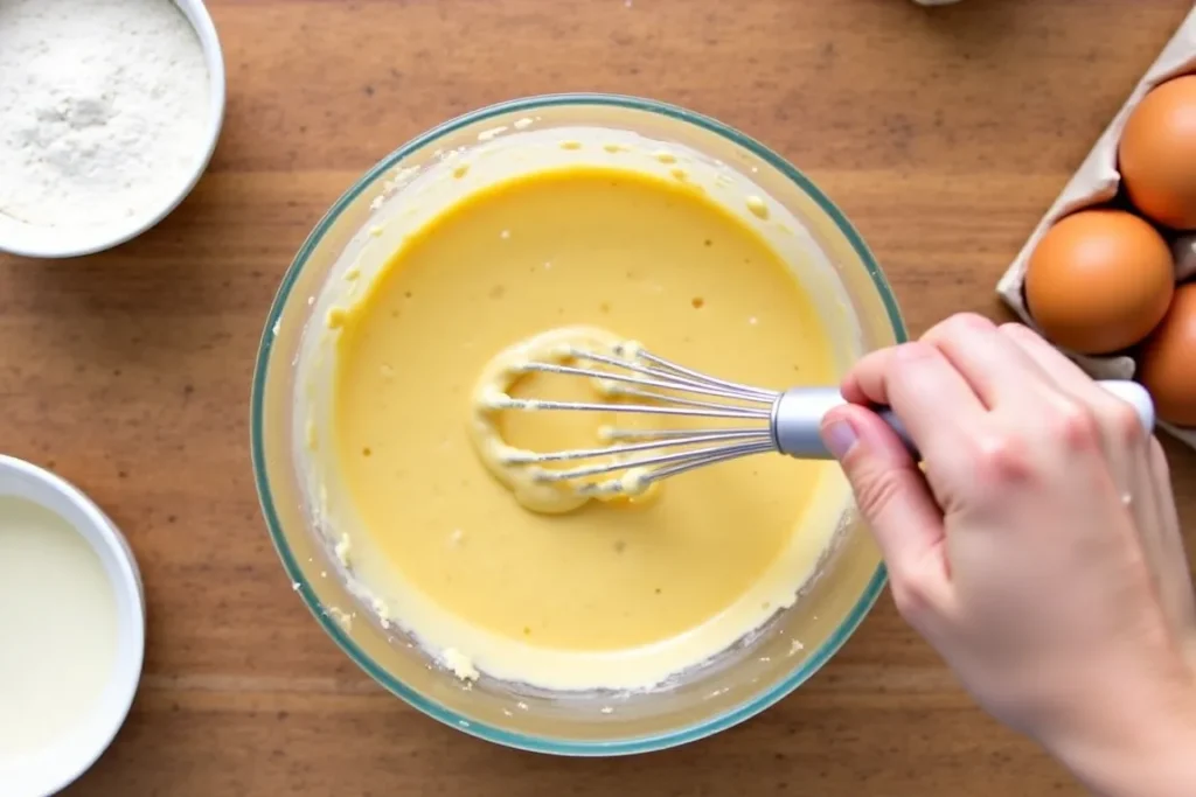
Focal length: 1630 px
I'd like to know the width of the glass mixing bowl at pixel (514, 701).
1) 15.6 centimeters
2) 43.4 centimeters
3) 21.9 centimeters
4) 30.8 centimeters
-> 3
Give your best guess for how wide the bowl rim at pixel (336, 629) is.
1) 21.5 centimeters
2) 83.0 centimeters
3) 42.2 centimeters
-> 1
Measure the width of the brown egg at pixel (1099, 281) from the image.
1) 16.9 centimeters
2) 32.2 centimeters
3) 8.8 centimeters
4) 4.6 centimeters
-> 4
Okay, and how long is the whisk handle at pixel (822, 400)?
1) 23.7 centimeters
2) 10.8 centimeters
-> 2
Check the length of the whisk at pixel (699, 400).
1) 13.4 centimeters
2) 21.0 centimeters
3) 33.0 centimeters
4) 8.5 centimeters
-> 2
